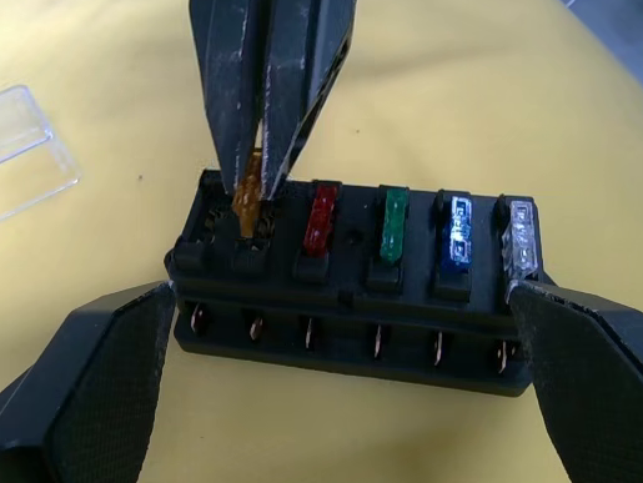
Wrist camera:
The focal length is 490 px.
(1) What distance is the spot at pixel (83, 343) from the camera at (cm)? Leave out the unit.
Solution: 6.6
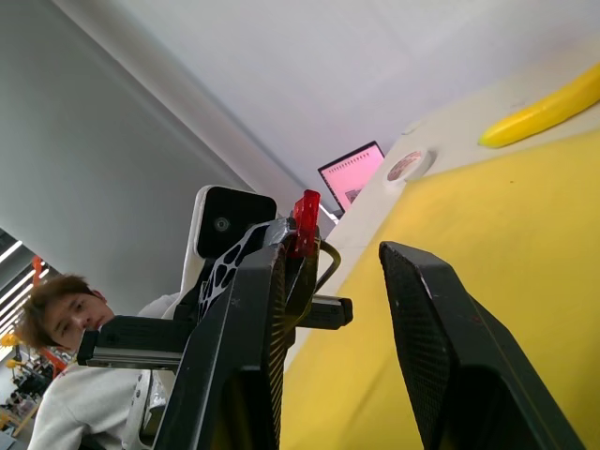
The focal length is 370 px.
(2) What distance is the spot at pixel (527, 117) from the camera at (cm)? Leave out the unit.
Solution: 48.3
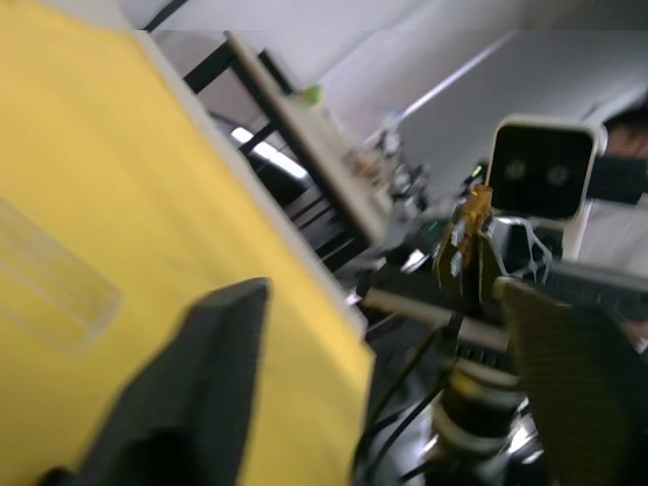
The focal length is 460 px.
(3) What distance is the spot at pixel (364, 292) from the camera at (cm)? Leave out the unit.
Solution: 19.0
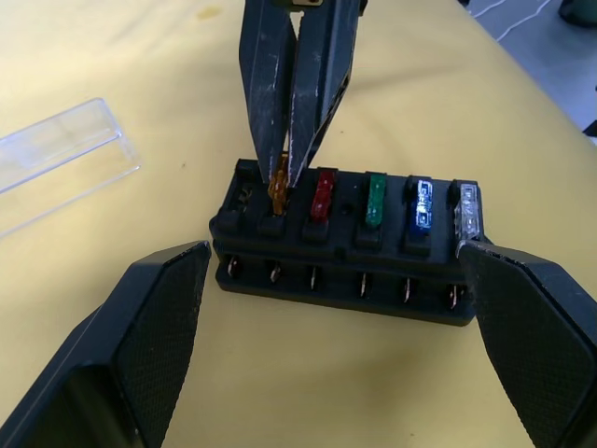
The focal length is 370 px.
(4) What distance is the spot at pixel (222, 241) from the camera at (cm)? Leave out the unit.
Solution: 12.5
